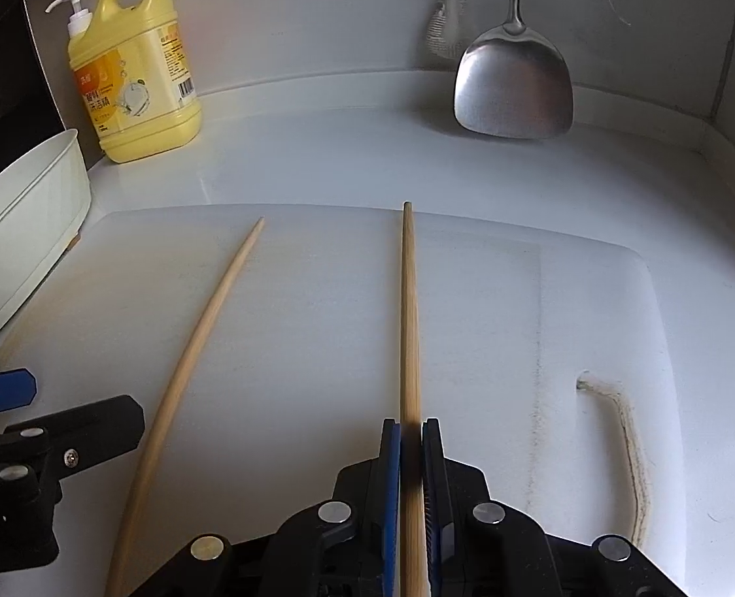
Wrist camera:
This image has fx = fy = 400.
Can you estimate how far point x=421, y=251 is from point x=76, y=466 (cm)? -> 16.6
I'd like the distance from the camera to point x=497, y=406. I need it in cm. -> 13.1
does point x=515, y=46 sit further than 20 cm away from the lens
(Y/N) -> Y.
